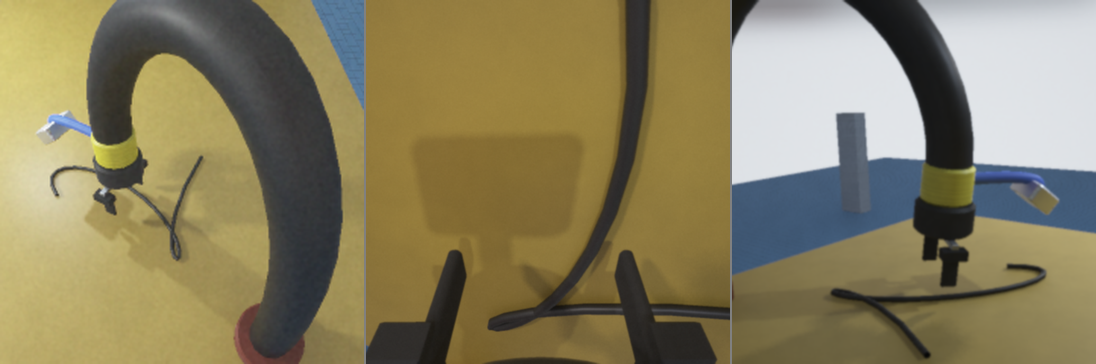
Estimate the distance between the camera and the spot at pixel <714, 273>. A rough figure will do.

It's 6 in away.

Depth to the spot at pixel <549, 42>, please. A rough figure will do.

Depth: 4 in.

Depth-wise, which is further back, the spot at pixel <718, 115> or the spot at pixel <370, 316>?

I'd go with the spot at pixel <370, 316>.

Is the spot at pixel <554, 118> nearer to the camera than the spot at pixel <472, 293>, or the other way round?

The spot at pixel <554, 118> is closest.

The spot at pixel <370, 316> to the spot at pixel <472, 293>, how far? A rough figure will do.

It's about 5 in.

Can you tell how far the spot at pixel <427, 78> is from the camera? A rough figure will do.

Its depth is about 4 in.

